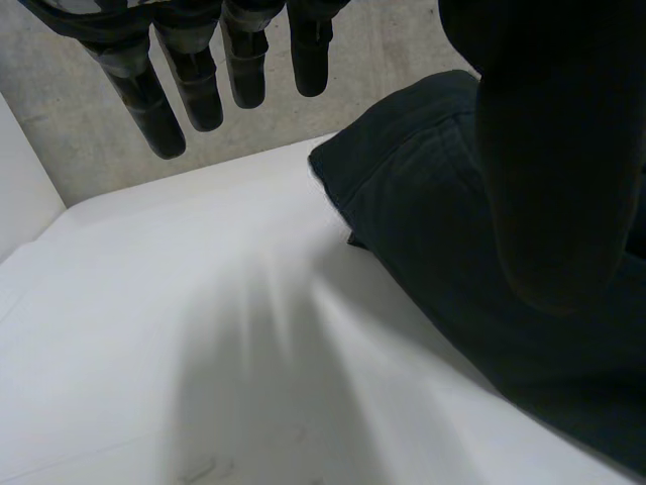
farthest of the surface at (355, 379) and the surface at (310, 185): the surface at (310, 185)
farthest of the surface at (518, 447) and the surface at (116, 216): the surface at (116, 216)
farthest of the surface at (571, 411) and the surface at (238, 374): the surface at (238, 374)
